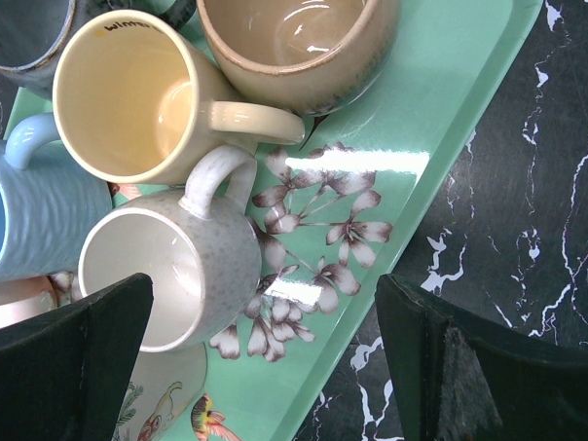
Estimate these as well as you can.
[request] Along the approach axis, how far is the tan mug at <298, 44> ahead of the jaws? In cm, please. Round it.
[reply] 17 centimeters.
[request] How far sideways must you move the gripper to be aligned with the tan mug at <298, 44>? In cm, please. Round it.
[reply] 2 centimeters right, roughly.
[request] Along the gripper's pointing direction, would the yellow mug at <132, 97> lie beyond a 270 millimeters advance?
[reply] no
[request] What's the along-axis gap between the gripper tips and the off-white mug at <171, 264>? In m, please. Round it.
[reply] Looks like 0.08 meters.
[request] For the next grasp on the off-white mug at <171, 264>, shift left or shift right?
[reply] Easy: left.
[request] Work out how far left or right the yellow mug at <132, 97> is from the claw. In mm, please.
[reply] For the yellow mug at <132, 97>: 83 millimeters left.
